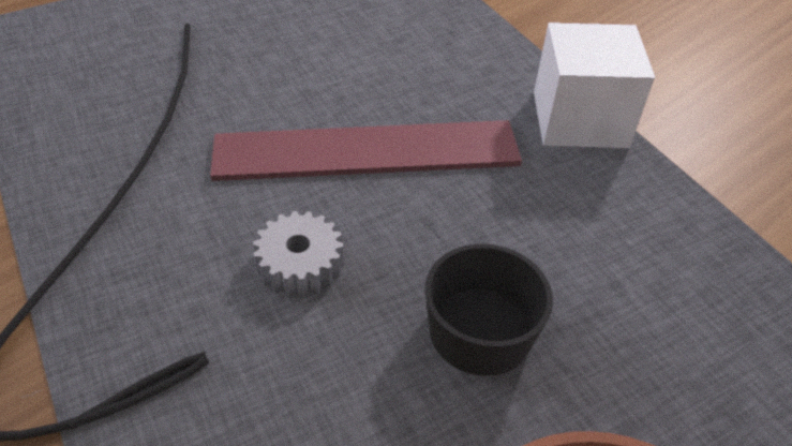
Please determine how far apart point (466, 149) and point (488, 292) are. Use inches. 3.4
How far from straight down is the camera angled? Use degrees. 42
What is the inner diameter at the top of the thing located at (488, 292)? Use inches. 1.7
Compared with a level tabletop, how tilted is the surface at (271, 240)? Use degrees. 0
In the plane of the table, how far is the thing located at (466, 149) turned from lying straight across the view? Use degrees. 6
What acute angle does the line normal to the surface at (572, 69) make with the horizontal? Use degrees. 90
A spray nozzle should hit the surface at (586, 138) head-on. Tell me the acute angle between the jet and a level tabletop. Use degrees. 0
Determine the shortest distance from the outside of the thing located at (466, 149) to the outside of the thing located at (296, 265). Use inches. 1.4
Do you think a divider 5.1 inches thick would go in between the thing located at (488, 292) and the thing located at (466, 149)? No
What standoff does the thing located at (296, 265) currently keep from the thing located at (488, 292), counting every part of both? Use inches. 1.6
